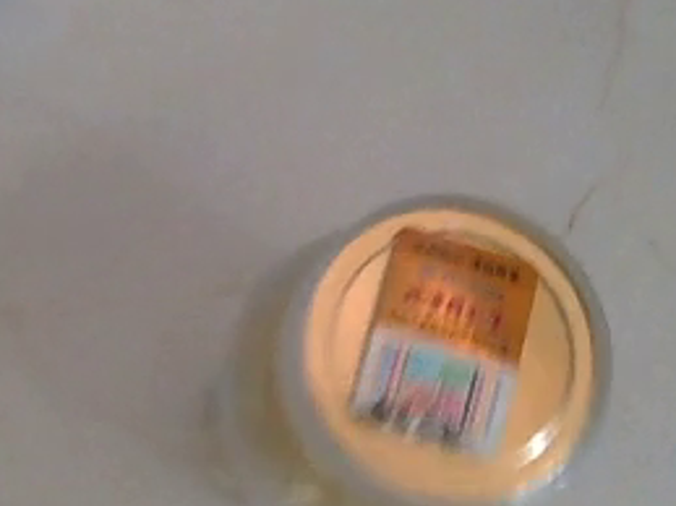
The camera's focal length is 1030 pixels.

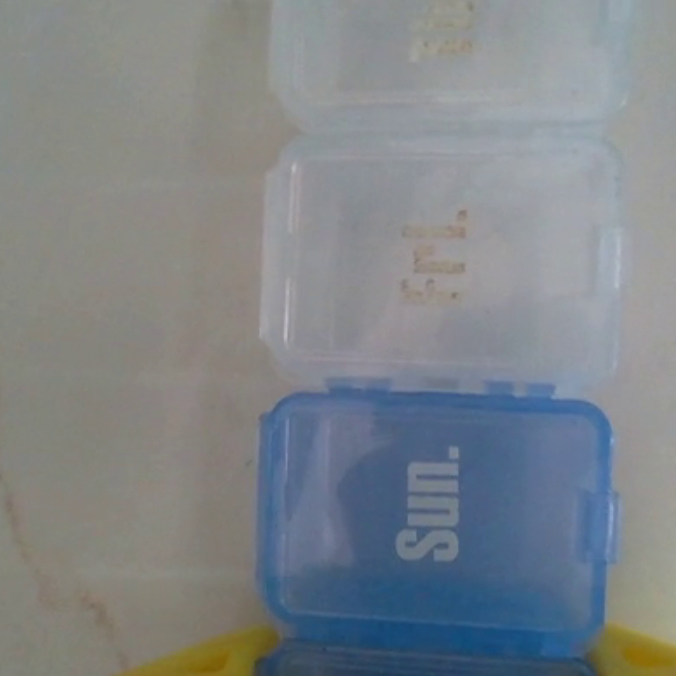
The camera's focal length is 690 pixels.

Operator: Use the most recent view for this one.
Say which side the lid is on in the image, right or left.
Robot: right
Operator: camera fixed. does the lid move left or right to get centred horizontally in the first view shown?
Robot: left
